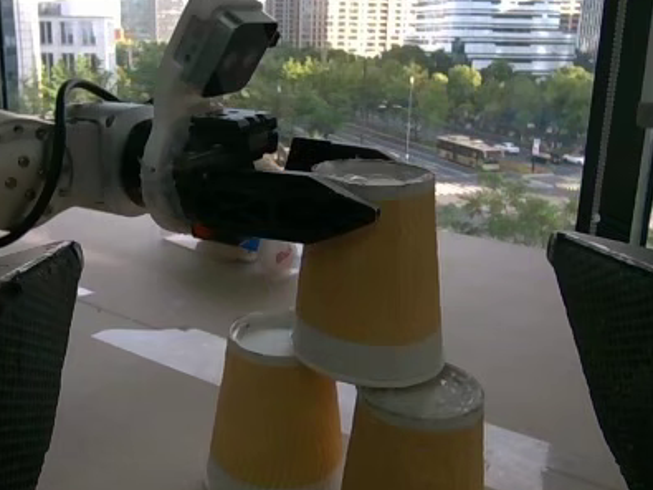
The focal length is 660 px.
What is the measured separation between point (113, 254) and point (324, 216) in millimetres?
435

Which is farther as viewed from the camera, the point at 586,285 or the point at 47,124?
the point at 47,124

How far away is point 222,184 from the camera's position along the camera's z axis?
0.28 m

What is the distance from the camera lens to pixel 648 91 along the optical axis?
0.78 meters

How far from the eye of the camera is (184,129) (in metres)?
0.29

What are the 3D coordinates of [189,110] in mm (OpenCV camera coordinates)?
(-62, -61, 290)

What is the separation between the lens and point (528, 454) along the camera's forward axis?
0.37 metres

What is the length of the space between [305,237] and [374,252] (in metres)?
0.03

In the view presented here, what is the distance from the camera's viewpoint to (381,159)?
0.32 meters

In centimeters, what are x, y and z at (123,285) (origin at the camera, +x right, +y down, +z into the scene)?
(-17.9, 3.6, 56.8)

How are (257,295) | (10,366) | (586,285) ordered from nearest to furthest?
(10,366) → (586,285) → (257,295)

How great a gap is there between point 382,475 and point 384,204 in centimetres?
11.2

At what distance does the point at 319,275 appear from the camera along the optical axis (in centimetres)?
28.0

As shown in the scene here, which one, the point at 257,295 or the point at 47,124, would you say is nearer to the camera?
the point at 47,124

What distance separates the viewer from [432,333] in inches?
11.29

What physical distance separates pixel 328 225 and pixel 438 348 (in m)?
0.08

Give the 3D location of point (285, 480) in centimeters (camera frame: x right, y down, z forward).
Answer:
(-2.0, 11.0, 31.8)

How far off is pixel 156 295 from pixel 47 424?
1.579 feet

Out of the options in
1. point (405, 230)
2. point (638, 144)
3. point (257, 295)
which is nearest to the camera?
point (405, 230)

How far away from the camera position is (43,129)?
316 millimetres

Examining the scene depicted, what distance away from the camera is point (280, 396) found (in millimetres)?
311

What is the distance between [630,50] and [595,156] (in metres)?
0.13
